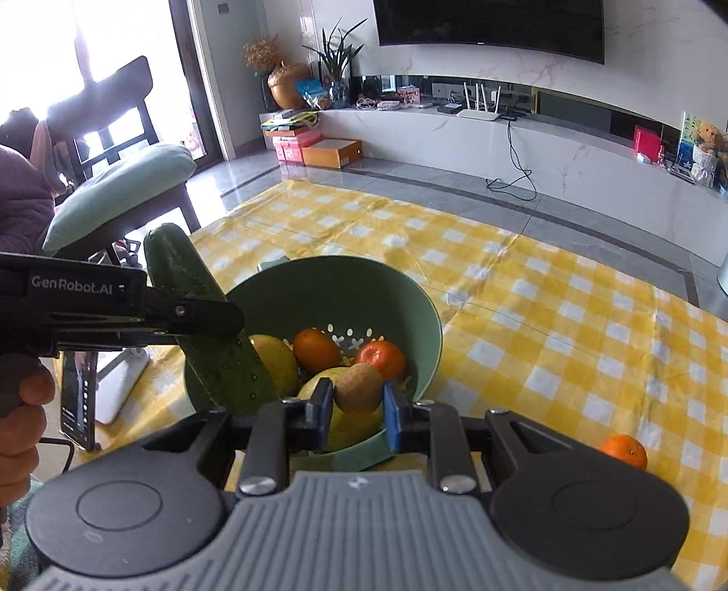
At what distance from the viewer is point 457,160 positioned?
156.1 centimetres

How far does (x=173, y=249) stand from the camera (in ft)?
0.55

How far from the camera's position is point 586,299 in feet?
1.11

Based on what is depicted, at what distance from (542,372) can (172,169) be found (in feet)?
2.83

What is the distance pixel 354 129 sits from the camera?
1841mm

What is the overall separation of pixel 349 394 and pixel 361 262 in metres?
0.19

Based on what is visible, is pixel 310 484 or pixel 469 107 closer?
pixel 310 484

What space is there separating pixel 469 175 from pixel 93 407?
173.2 centimetres

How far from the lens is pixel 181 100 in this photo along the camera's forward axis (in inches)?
79.26

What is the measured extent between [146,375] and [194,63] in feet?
8.67

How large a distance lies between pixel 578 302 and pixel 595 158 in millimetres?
1251

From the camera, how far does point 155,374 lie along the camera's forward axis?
333 mm

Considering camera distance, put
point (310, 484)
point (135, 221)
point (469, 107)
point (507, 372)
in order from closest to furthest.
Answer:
point (310, 484)
point (507, 372)
point (135, 221)
point (469, 107)

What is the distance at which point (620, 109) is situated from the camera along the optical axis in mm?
1053

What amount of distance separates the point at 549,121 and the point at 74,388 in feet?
6.26

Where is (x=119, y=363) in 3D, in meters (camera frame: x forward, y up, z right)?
(0.340, -0.071, -0.293)

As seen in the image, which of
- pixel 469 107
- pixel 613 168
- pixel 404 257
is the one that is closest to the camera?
pixel 404 257

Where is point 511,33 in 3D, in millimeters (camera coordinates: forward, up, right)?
(1079, 1263, 706)

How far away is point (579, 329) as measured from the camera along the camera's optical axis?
0.31m

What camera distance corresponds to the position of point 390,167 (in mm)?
1749

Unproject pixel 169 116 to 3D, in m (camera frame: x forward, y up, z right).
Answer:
(2.025, 1.460, -1.452)

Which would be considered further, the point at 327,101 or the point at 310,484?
the point at 327,101

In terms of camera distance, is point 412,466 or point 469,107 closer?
point 412,466
